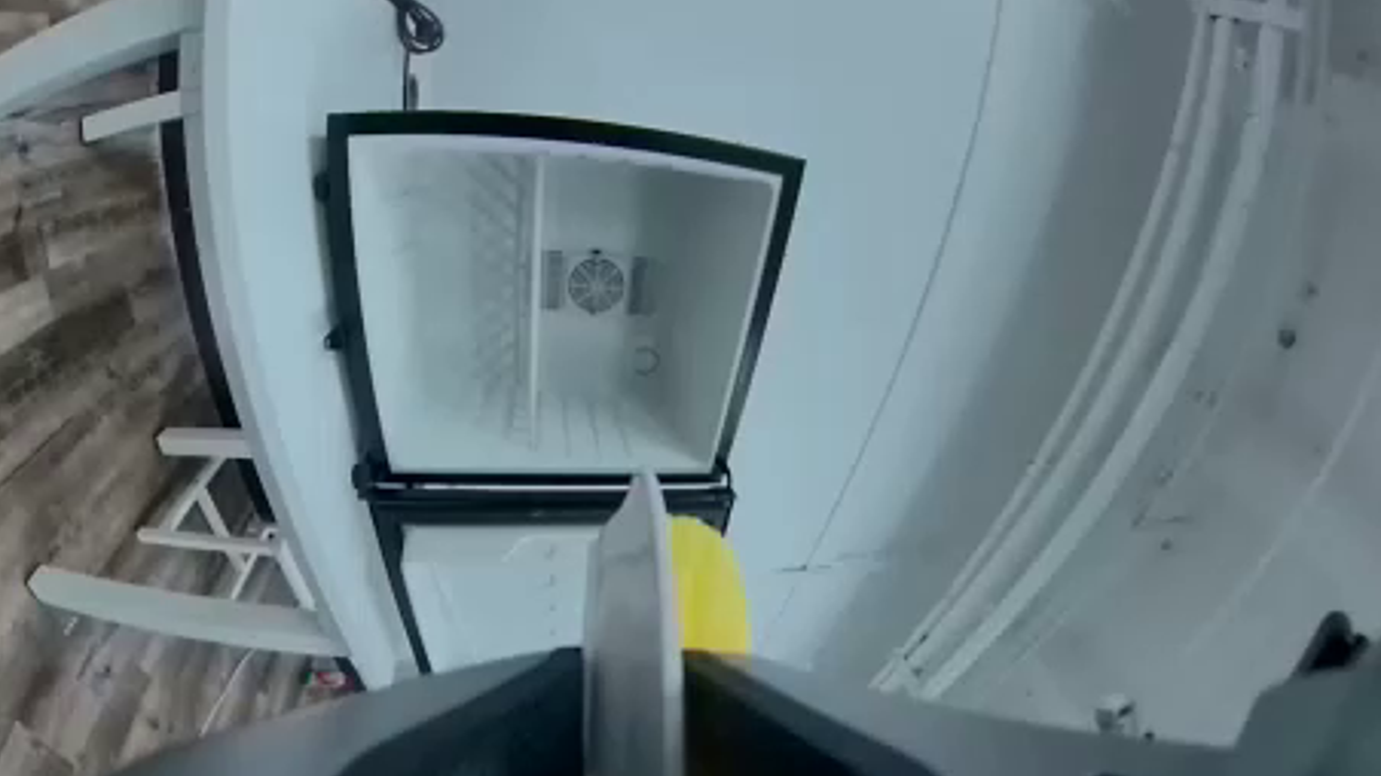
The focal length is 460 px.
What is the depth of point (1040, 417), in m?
1.71
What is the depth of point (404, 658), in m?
0.64
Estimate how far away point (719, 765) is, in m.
0.09
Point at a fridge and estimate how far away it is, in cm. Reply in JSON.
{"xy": [557, 294], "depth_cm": 65.7}
